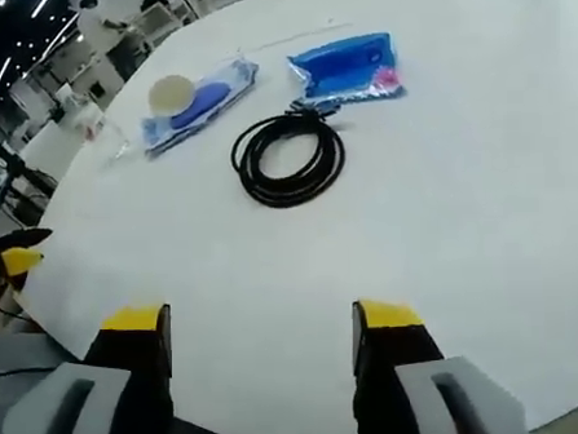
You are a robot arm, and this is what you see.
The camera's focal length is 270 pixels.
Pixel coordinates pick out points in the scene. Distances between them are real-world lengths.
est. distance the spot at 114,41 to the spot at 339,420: 4.027 metres.
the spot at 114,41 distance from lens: 2.465 metres.
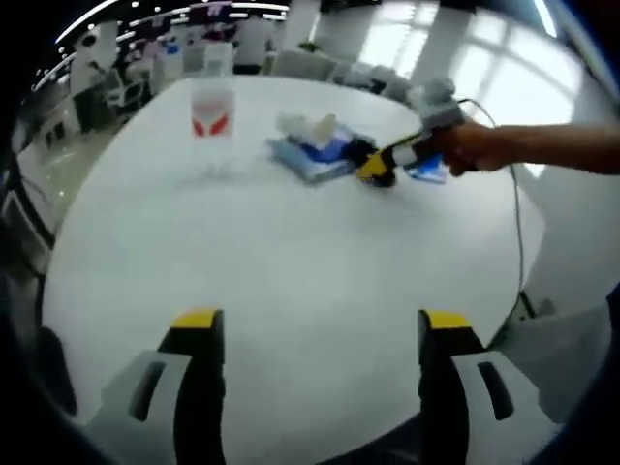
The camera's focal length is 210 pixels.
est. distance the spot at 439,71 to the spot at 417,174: 2.930 metres.
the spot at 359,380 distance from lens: 0.140 metres.
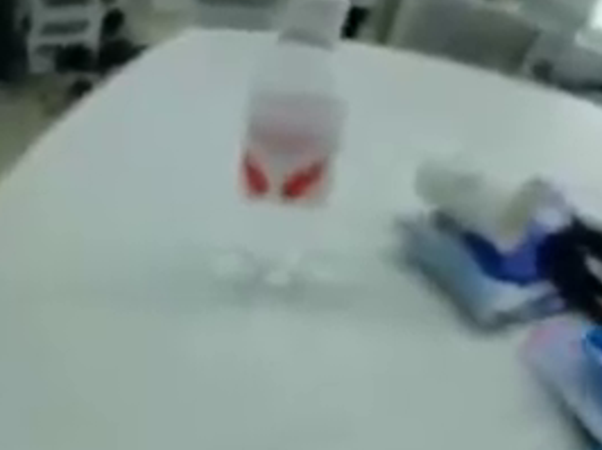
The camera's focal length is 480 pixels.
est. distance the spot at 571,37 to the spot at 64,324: 3.158 metres.
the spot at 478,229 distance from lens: 0.330 metres.
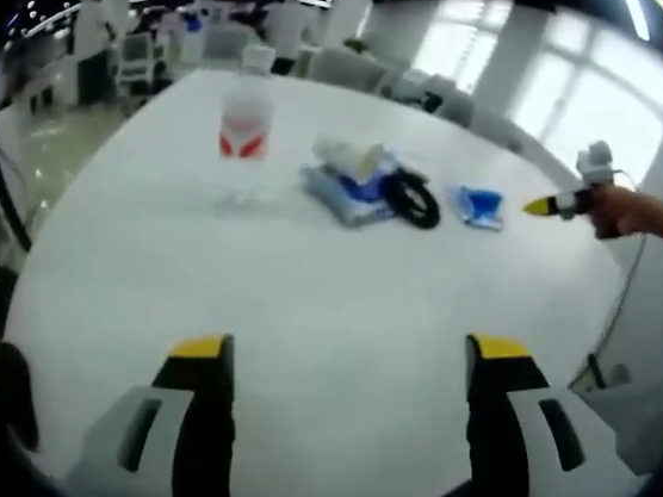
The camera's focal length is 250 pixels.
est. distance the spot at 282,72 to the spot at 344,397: 2.582 metres.
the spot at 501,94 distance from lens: 2.043 metres.
